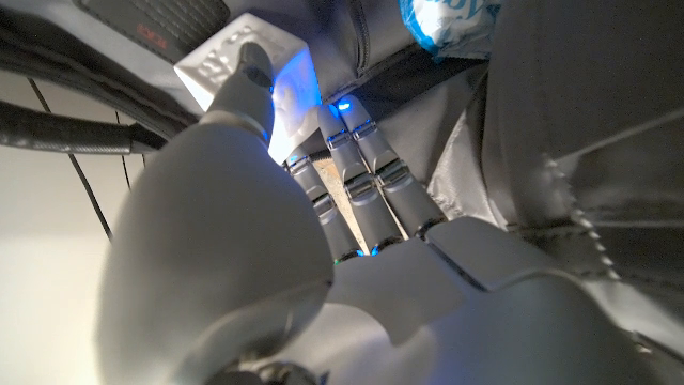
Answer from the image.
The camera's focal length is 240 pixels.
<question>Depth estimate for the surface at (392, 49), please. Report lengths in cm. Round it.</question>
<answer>20 cm</answer>
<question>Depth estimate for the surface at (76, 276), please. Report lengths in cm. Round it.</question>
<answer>66 cm</answer>
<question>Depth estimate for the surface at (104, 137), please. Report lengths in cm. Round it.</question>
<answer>17 cm</answer>
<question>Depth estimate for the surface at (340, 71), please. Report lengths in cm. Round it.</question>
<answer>21 cm</answer>
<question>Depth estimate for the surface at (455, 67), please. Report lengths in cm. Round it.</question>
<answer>21 cm</answer>
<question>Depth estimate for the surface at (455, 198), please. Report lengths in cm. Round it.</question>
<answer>17 cm</answer>
